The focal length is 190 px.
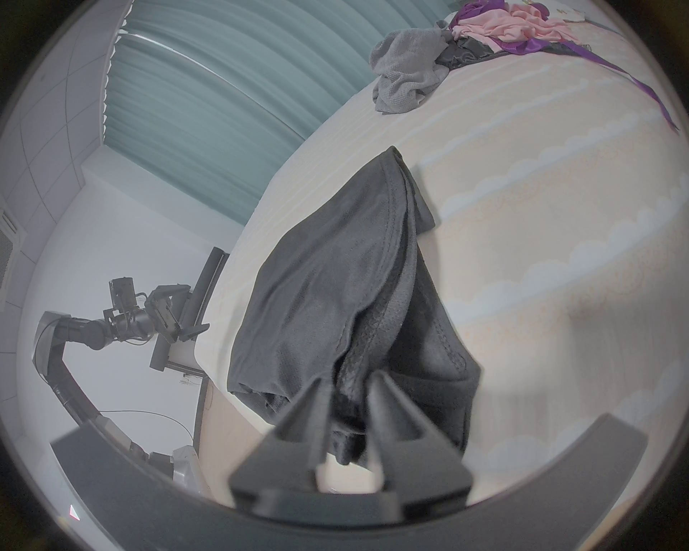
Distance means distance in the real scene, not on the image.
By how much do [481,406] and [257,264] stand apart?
1.531 ft

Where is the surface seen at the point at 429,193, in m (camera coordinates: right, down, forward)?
(0.072, -0.070, 0.142)

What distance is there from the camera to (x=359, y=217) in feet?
0.52

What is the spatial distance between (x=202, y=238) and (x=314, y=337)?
259.9 centimetres

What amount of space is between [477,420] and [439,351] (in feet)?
0.13

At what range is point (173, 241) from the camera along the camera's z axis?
1929 mm

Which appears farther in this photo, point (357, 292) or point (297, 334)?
point (297, 334)

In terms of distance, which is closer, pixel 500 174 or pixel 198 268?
pixel 500 174

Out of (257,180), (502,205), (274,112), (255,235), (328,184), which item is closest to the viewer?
(502,205)

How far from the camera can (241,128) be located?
49.36 inches

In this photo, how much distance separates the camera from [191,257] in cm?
207.5

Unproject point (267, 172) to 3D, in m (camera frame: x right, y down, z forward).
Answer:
(-0.789, -1.062, 1.688)

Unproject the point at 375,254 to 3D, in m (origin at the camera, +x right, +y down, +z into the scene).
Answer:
(0.021, -0.015, 0.126)

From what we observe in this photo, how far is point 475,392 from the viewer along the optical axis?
6.8cm

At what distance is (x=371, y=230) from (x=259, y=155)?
1.96 m

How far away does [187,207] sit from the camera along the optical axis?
6.101 ft

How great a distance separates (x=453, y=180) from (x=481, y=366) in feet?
0.44

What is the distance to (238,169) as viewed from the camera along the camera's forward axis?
5.377 feet

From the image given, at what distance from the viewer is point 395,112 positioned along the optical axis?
25.3 cm

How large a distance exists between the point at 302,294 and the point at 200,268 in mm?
2743

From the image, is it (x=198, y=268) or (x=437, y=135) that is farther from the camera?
(x=198, y=268)

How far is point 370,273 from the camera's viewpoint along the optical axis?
0.397ft

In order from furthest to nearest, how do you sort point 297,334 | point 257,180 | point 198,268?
point 198,268 → point 257,180 → point 297,334
